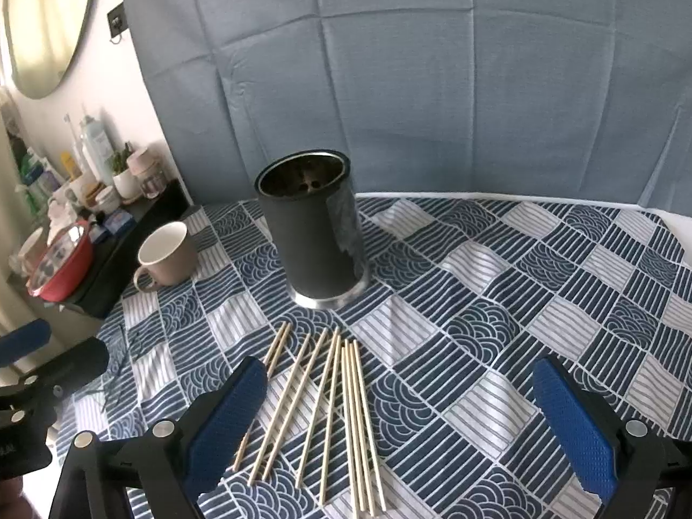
> Does the width of the dark cylindrical holder at 329,254 exceed 79 millimetres? (Y/N)
Y
> Versus the dark cylindrical holder at 329,254, is the patterned blue-and-white cloth at 481,288 further right or further left in the image?
Right
> The beige mug is the destination. Which way should the dark cylindrical holder at 329,254 be pushed: left or right?
Left
